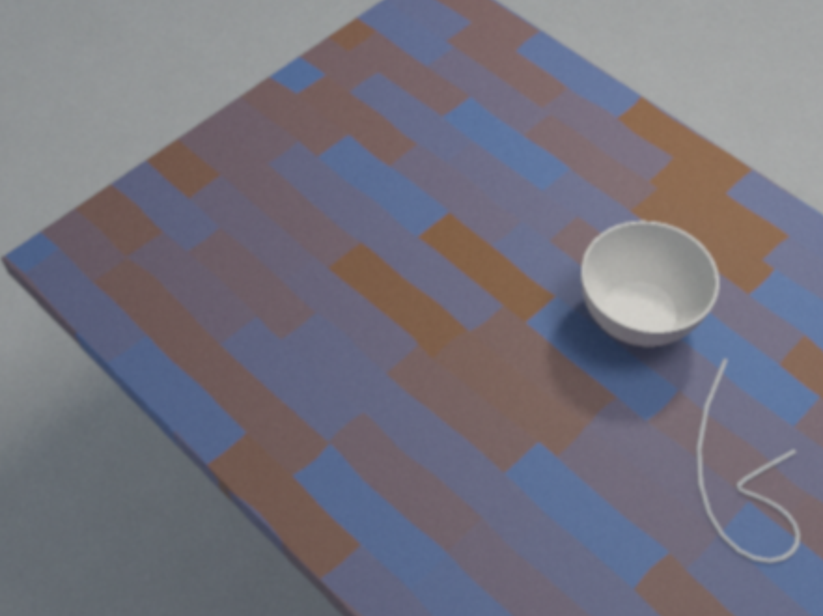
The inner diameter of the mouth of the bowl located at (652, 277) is 12.4 cm.
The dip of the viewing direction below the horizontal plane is 56 degrees.
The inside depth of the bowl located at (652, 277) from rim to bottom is 6.1 cm.
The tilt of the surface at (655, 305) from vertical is 90 degrees.
